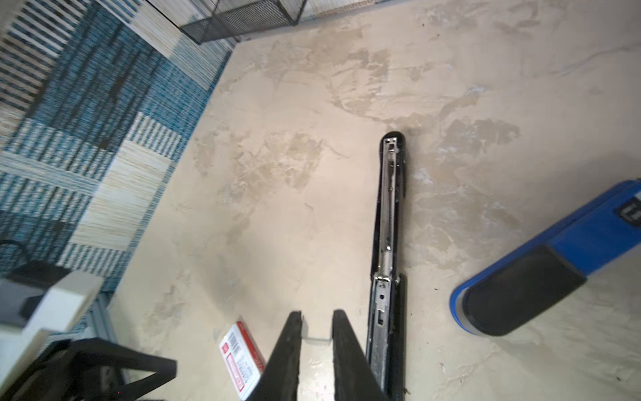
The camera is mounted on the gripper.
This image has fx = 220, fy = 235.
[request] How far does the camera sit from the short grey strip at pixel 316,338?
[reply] 24.8 centimetres
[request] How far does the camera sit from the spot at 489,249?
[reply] 19.4 centimetres
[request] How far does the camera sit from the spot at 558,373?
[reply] 15.4 centimetres
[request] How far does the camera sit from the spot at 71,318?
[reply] 15.9 centimetres
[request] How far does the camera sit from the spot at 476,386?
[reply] 17.2 centimetres
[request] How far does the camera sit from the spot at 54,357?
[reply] 18.6 centimetres
